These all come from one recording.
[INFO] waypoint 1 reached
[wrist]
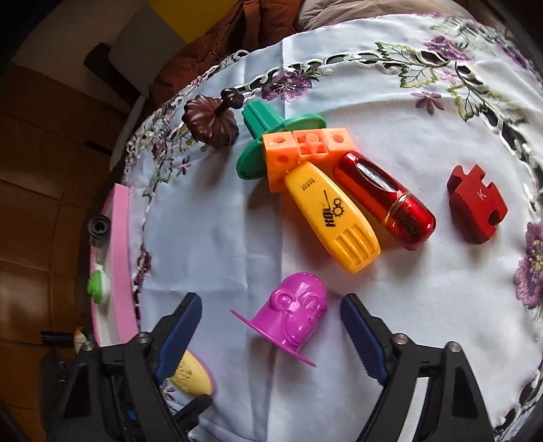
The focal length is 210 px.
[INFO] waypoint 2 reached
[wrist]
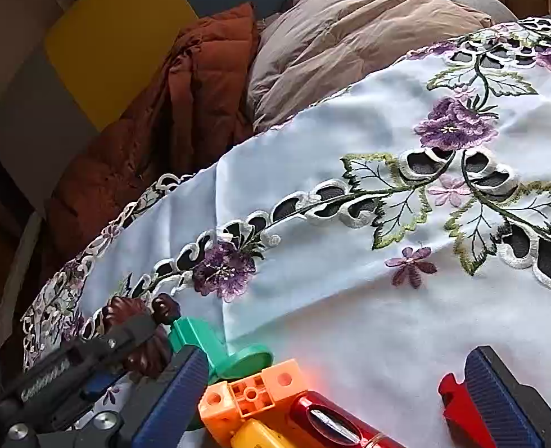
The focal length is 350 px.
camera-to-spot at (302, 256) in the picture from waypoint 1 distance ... 134 millimetres
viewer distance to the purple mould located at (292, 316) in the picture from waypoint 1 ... 102 millimetres
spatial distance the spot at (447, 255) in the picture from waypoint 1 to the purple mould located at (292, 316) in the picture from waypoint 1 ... 98 millimetres
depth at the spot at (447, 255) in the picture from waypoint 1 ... 89 millimetres
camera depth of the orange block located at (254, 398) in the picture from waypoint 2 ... 160 millimetres
